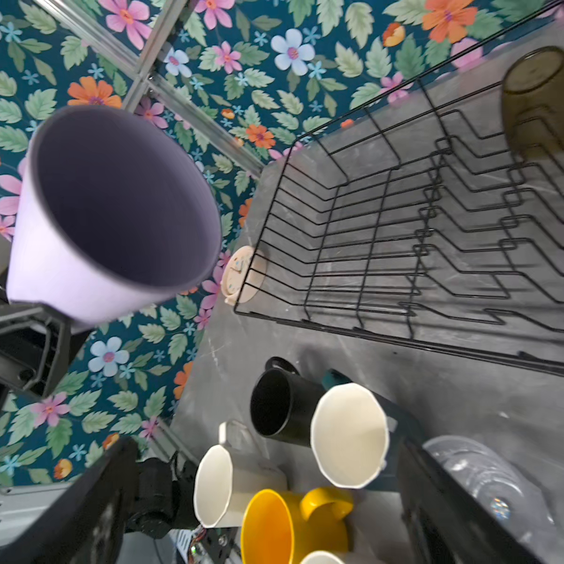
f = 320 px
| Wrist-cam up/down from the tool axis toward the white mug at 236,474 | down |
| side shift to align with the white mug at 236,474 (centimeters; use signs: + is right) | -3 |
